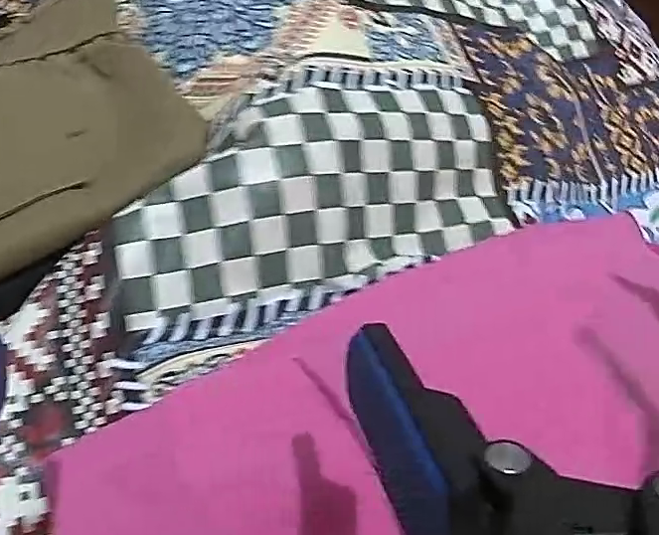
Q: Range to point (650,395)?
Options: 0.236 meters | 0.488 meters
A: 0.236 meters
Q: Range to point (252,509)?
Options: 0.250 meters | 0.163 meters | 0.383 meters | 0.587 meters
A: 0.163 meters
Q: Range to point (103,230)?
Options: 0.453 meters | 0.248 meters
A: 0.248 meters
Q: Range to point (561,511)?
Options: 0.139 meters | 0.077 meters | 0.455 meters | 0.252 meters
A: 0.077 meters
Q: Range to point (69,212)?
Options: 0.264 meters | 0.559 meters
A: 0.264 meters
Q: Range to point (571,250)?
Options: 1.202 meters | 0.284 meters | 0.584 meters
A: 0.284 meters
